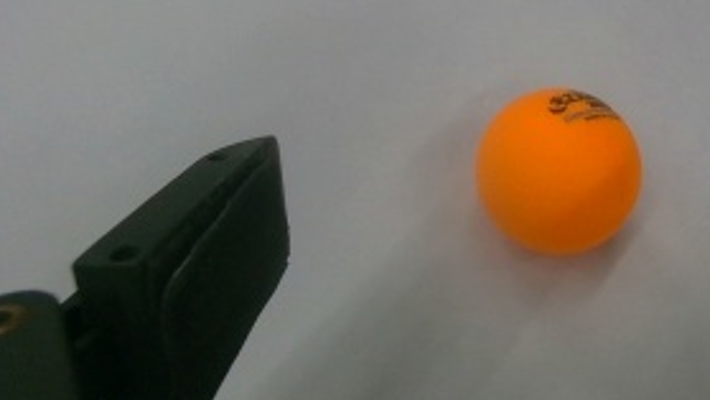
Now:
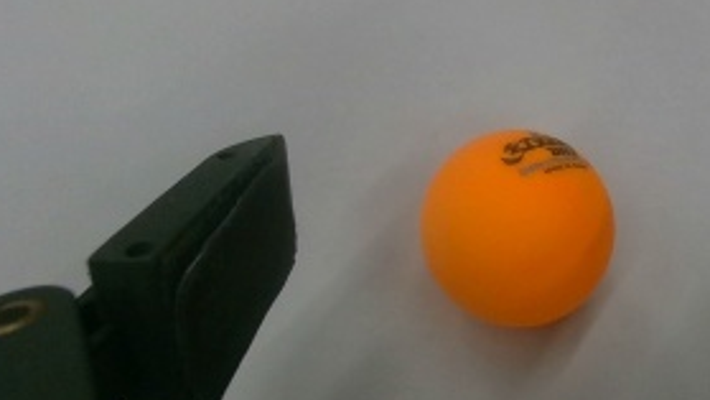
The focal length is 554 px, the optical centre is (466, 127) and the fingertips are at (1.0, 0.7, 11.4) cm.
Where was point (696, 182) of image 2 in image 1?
out of view
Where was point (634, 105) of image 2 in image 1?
[657, 75]
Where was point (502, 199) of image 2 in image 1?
[548, 142]
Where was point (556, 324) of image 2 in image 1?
[589, 252]
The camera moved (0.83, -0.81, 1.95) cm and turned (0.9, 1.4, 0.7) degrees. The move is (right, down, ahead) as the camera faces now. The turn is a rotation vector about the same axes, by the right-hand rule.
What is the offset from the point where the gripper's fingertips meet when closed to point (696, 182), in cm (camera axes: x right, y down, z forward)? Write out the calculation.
Match in image 1: out of view, so can't triangulate
Depth by eye ≈ 15.0 cm
Right of the camera = (x - centre x) × depth / focal length = (696 - 466) × 15.0 / 554 = 6.2 cm
Down from the camera = (y - centre y) × depth / focal length = (182 - 127) × 15.0 / 554 = 1.5 cm
Offset = (right, down, depth) - fingertips = (6.2, 1.5, 15.0) - (1.0, 0.7, 11.4) = (5.2, 0.8, 3.6) cm
Is that point where the fingertips would close? no
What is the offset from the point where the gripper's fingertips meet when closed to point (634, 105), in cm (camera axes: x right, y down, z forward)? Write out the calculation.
Match in image 1: (657, 75)
Lens distortion: small
Corrected for the turn = (657, 75) rotated by (-0.9, -1.4, -0.7) degrees = (641, 82)
Parallax in y = 82 - 105 = -23 px
Pixels from centre = 82 - 127 = -45 px
Depth = (focal length × move down - pixels from centre × move ahead) / parallax = (554 × (-0.81) - (-45) × 1.95) / (-23) = (-448.74 - (-87.75)) / (-23) = -360.99 / (-23) = 15.7 cm
Right of the camera = (x - centre x) × depth / focal length = (634 - 466) × 15.7 / 554 = 4.8 cm
Down from the camera = (y - centre y) × depth / focal length = (105 - 127) × 15.7 / 554 = -0.6 cm
Offset = (right, down, depth) - fingertips = (4.8, -0.6, 15.7) - (1.0, 0.7, 11.4) = (3.8, -1.3, 4.3) cm
Is that point where the fingertips would close? no
